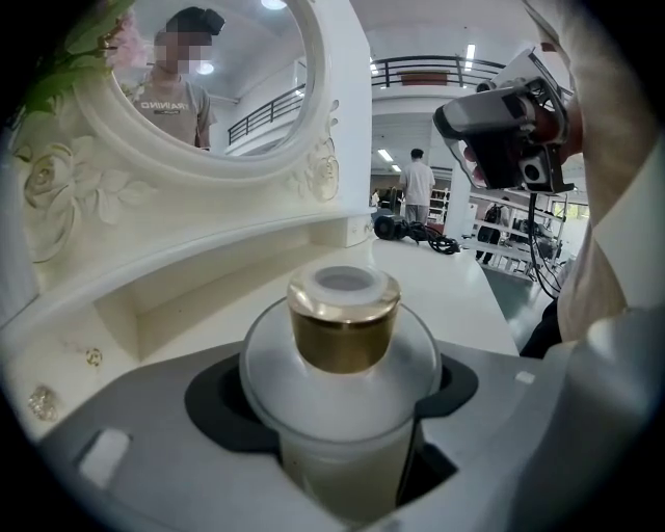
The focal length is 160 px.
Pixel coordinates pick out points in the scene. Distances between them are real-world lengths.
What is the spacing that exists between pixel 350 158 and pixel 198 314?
654 mm

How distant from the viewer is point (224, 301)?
175 millimetres

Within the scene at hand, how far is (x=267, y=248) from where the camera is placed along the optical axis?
0.306 metres

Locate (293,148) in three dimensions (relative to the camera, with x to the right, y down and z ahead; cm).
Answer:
(-8.9, -24.6, 28.5)

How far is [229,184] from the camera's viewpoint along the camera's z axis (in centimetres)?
19.5

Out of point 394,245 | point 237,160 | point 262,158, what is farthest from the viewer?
point 394,245

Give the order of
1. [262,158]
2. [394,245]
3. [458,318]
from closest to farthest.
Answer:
[458,318], [262,158], [394,245]

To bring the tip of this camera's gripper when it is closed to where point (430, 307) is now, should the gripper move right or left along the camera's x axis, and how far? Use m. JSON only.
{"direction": "right", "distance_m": 0.109}

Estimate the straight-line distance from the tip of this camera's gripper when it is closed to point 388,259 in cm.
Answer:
23.7

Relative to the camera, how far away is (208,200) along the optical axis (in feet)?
0.591

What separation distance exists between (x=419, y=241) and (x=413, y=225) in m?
0.048

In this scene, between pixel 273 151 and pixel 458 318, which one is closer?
pixel 458 318

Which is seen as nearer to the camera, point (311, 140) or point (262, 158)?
point (262, 158)

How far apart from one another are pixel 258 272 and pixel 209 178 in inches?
6.42

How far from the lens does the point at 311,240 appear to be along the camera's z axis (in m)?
0.404

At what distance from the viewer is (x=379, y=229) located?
1.506 feet

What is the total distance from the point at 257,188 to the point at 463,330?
359mm

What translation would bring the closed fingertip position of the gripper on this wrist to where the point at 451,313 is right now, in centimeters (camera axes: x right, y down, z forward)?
(13.1, 0.7, 4.9)

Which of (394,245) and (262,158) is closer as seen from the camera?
(262,158)

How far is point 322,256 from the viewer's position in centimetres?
32.3

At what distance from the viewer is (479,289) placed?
0.663ft

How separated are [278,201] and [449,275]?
0.359m

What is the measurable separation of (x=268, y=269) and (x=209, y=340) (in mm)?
157

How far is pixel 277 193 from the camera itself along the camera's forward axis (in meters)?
0.292

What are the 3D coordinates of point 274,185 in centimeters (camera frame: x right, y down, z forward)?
(-11.7, -15.2, 27.7)

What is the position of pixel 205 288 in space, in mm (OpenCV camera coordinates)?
(-197, 38, 197)
